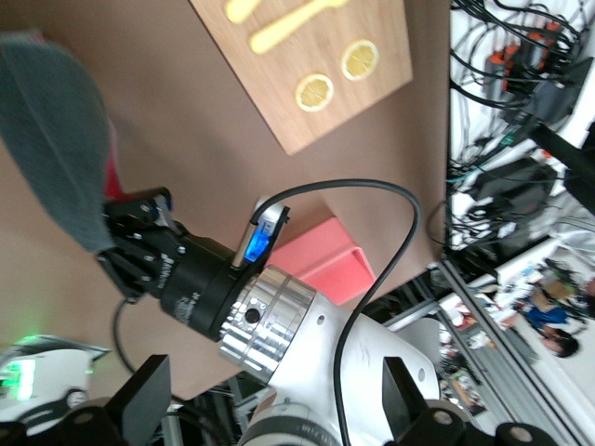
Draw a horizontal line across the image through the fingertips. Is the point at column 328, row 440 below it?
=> yes
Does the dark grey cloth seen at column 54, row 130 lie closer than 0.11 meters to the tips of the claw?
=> no
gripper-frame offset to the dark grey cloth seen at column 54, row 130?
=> left: 0.190 meters / up: 0.129 meters / forward: 0.137 meters
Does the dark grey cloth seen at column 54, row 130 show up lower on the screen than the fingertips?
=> no
